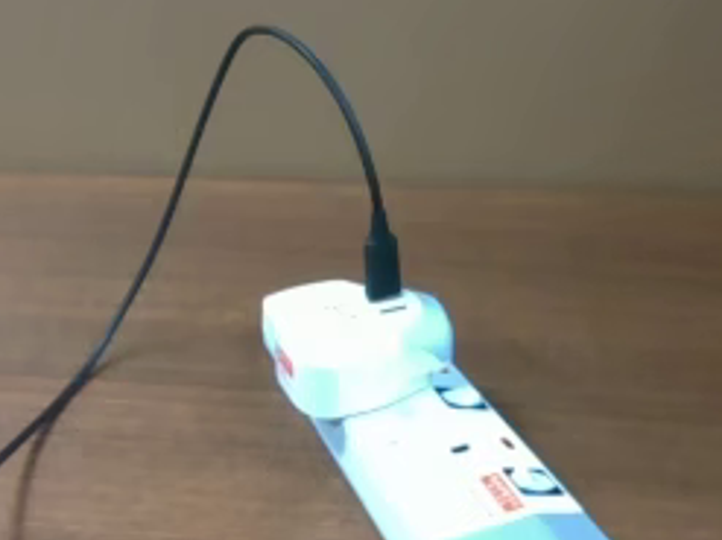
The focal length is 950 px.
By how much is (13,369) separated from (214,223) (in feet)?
0.574

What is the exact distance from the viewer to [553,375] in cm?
45.3

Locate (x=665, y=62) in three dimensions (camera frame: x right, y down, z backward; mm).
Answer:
(197, -135, -606)

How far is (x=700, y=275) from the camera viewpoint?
53.8cm

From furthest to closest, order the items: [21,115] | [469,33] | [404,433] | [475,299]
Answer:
[21,115]
[469,33]
[475,299]
[404,433]

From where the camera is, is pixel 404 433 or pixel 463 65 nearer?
pixel 404 433

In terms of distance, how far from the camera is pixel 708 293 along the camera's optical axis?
522 mm

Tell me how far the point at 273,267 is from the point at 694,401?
23.6 cm

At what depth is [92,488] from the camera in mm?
380

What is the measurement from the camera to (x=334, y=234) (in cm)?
57.7

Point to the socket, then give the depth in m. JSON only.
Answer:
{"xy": [439, 480], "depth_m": 0.350}

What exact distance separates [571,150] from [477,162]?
0.208ft

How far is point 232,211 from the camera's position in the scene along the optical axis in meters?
0.604

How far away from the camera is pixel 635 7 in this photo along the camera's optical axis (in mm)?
589

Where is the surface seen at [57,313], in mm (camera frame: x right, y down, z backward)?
(-158, 22, -495)

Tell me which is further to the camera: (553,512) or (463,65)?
(463,65)

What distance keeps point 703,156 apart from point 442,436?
1.186 ft

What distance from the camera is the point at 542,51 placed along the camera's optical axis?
60.6 cm
